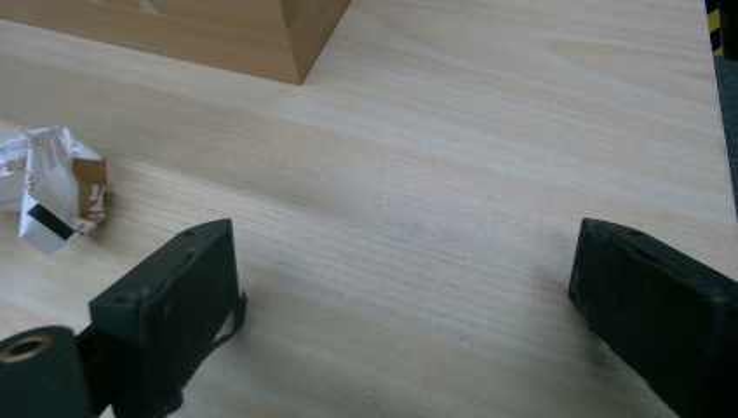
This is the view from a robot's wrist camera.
Estimate depth: the spot at pixel (434, 147). Use a full sentence.
The spot at pixel (434, 147) has a depth from the camera of 12.3 cm.

When you look at this photo, can you tell me which of the two, the spot at pixel (573, 44) or the spot at pixel (310, 288), is positioned farther away from the camera that took it? Use a full sentence.
Checking the spot at pixel (573, 44) against the spot at pixel (310, 288), the farther from the camera turns out to be the spot at pixel (573, 44).

Is the distance from the camera to the spot at pixel (68, 75) greater than the distance to the spot at pixel (80, 291)?
yes

farther from camera: the spot at pixel (279, 314) than the spot at pixel (166, 70)?
no

